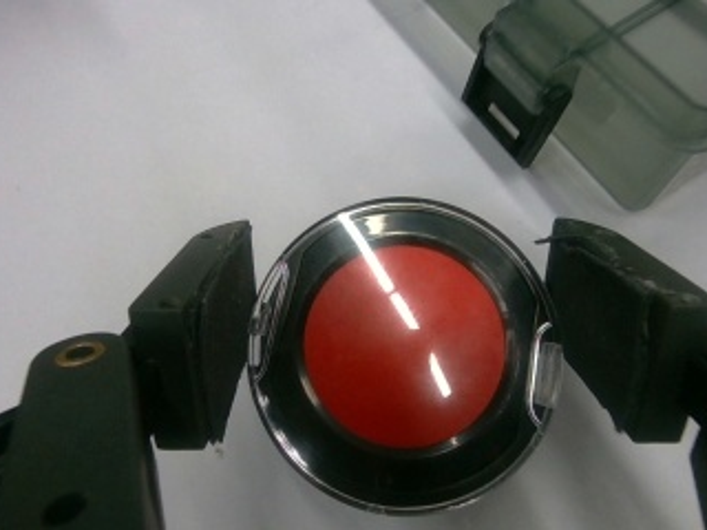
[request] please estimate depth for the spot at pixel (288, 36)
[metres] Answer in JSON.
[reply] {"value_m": 0.162}
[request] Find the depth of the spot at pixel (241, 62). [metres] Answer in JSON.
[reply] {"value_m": 0.162}
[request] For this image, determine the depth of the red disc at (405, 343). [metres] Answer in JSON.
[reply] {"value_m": 0.084}
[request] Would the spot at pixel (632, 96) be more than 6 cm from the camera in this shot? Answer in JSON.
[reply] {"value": true}
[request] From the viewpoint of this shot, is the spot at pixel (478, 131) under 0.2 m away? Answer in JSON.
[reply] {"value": true}
